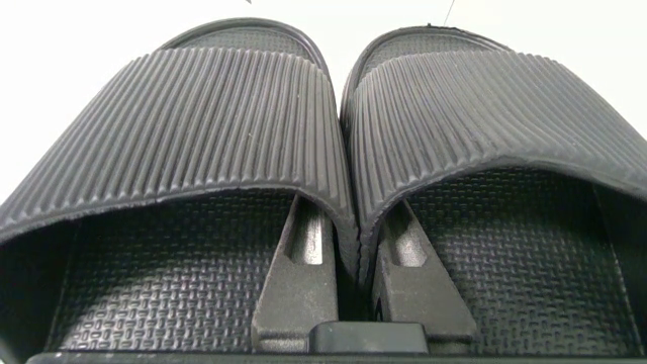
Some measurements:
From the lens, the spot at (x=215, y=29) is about 16.9 centimetres away.
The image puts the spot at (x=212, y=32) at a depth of 16.8 centimetres.
